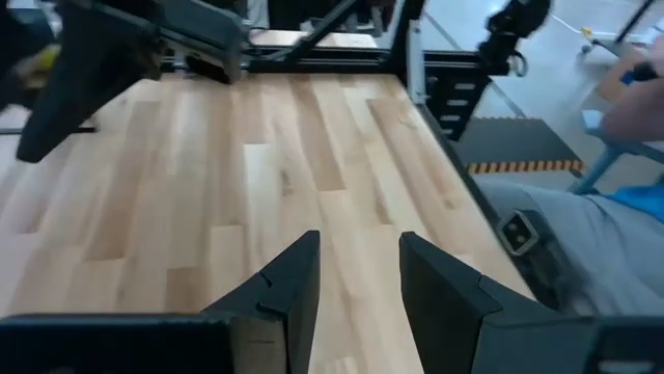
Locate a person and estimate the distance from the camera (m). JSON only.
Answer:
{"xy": [638, 100], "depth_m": 0.758}

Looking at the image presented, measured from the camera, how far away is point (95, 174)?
429mm

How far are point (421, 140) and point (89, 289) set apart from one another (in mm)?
495

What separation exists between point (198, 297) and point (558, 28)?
497.4 cm

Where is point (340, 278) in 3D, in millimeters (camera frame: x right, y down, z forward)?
(7, 100, 380)

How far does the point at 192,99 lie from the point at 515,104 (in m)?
2.65

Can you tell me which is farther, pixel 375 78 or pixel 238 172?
pixel 375 78

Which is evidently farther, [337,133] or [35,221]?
[337,133]

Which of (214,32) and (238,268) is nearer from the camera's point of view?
(214,32)

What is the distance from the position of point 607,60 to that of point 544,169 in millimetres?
2494

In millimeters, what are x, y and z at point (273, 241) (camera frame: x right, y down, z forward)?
(-72, 61, 399)

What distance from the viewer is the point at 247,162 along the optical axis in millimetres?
479

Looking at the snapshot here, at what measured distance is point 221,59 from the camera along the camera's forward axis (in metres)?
0.19

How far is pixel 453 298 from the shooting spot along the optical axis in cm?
6.7

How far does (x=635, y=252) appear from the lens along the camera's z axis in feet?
2.21

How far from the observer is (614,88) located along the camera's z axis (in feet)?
9.51

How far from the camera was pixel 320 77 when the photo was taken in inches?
26.17

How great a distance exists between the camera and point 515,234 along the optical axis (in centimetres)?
41.9
